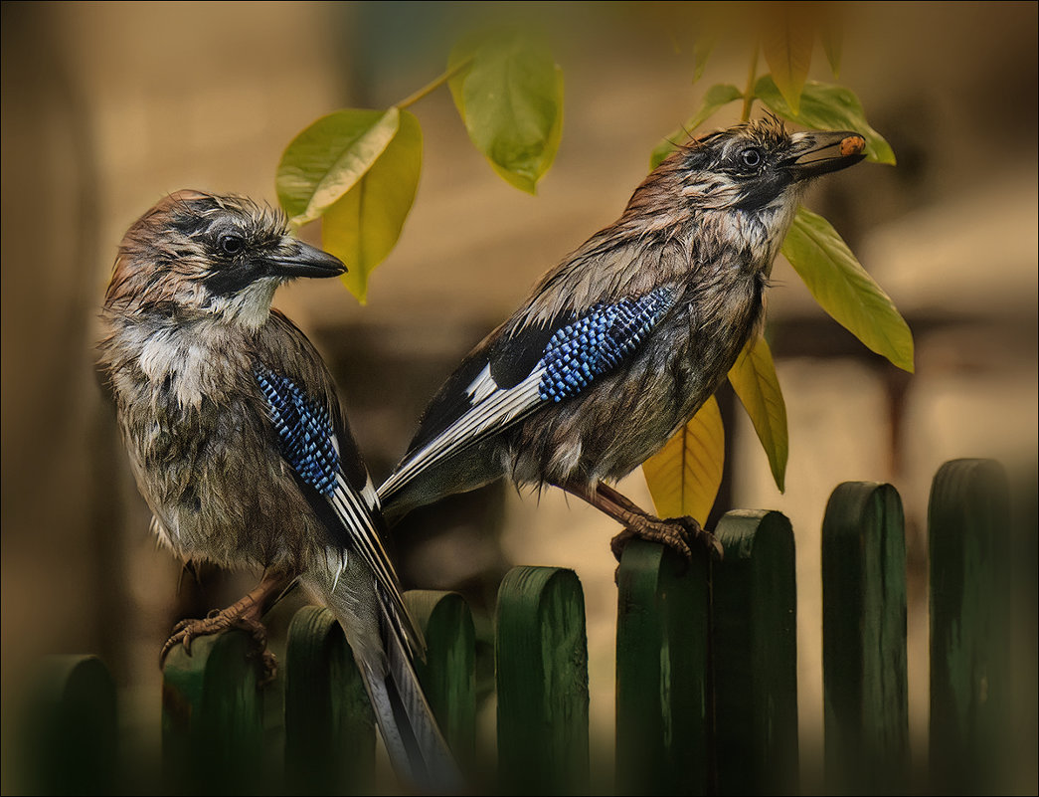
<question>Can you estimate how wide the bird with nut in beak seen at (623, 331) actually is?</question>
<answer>Approx. 5.0 inches.</answer>
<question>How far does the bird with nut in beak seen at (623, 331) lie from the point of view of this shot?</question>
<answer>Approx. 23.8 inches.</answer>
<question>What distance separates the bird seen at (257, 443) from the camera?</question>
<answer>Approx. 23.5 inches.</answer>
